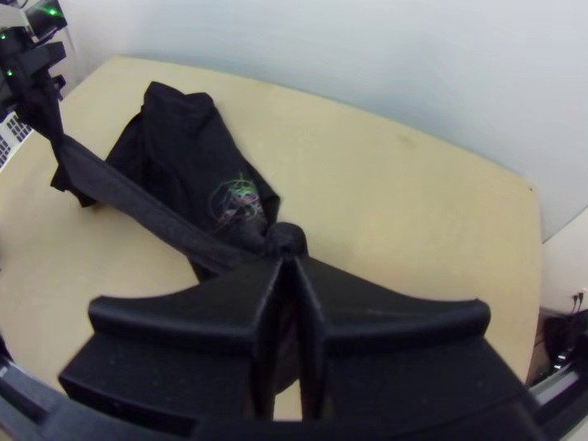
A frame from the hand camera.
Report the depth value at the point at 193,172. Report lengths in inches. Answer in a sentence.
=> The point at 193,172 lies at roughly 15.8 in from the camera.
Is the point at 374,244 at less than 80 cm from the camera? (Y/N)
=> Y.
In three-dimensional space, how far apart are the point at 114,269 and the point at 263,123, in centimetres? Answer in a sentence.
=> Taking depth into account, the point at 114,269 and the point at 263,123 are 35.0 cm apart.
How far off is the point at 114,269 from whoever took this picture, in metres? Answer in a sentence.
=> In this image, the depth of the point at 114,269 is roughly 0.349 m.
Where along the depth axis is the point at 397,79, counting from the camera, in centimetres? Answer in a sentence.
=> The distance from the camera to the point at 397,79 is 46.5 cm.
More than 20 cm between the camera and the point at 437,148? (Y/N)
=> Y.
